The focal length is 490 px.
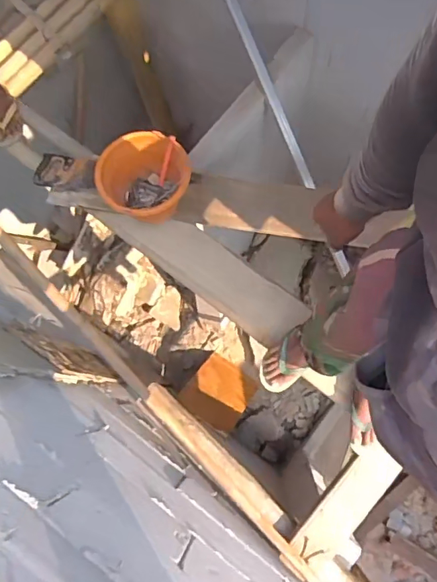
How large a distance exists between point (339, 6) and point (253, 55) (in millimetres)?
375

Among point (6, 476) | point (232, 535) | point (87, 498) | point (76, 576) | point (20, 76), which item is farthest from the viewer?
point (20, 76)

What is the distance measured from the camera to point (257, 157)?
184.2 centimetres

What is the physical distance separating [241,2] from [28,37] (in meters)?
0.79

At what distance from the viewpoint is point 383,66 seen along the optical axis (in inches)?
74.88

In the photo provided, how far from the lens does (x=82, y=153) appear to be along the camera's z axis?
65.70 inches

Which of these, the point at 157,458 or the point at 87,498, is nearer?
the point at 87,498

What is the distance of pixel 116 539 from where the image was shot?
2.750 ft

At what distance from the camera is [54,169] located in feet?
5.12

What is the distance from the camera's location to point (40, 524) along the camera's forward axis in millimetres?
723

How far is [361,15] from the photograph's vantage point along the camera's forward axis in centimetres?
175.5

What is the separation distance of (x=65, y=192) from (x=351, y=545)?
1.36 m

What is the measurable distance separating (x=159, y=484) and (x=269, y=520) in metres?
0.33

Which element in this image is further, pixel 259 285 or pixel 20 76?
pixel 20 76

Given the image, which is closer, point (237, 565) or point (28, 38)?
point (237, 565)

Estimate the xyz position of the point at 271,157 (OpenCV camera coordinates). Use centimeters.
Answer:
(20.7, -51.3, 185.5)

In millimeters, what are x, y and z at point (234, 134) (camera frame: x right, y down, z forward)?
(61, -581, 1792)

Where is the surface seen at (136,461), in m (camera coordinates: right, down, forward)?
(-0.210, 0.439, 1.301)

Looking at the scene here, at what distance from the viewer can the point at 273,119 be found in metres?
1.79

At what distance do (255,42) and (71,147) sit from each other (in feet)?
2.40

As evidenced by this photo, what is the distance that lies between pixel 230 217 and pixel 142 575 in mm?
995

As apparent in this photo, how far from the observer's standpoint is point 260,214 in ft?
5.08

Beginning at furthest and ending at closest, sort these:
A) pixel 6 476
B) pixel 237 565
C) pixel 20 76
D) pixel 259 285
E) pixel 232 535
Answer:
pixel 20 76 → pixel 259 285 → pixel 232 535 → pixel 237 565 → pixel 6 476
